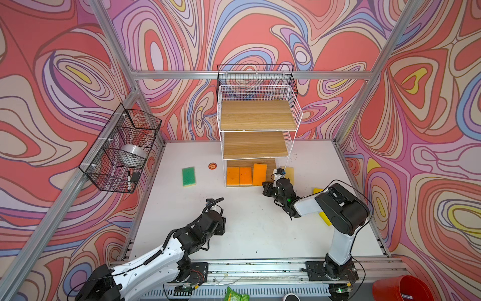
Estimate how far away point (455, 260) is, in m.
0.580
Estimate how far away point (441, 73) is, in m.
0.623
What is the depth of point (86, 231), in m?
0.653
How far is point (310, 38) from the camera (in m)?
0.836
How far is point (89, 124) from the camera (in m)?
0.674
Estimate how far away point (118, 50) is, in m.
0.810
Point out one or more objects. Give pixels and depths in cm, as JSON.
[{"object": "silver tape roll", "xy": [133, 151], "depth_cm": 74.4}, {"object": "white wire wooden shelf rack", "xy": [259, 125], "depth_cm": 71.7}, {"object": "green snack bag", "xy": [230, 295], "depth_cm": 68.1}, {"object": "green sponge", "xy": [189, 178], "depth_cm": 102.2}, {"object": "red bucket", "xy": [406, 287], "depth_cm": 61.0}, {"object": "aluminium front rail", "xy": [243, 272], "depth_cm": 75.8}]
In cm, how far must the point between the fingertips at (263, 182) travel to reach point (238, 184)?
13.5
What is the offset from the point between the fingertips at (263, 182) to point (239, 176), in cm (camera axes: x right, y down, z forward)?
-13.2, -2.7, 3.5
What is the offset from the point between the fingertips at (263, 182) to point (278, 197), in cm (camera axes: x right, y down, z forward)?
4.8, 4.7, -14.9
